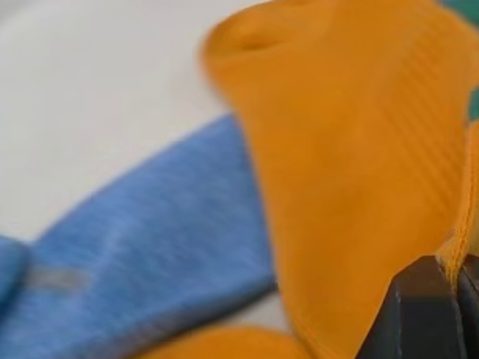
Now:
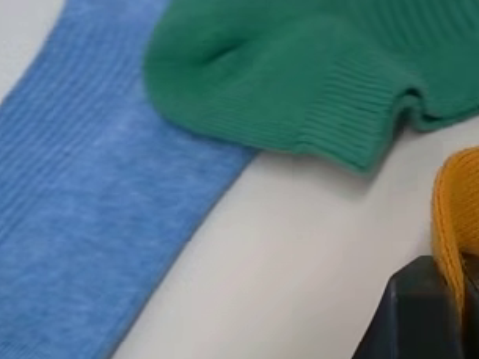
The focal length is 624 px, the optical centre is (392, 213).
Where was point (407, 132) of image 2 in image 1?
out of view
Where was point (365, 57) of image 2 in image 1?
out of view
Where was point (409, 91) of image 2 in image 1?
out of view
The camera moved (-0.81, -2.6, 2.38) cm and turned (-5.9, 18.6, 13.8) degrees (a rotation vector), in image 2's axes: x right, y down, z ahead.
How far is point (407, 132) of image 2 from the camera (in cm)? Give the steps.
Match in image 1: out of view, so can't triangulate
Depth ≈ 15.4 cm
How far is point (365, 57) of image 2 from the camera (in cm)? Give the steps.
Match in image 1: out of view, so can't triangulate
Depth ≈ 14.8 cm
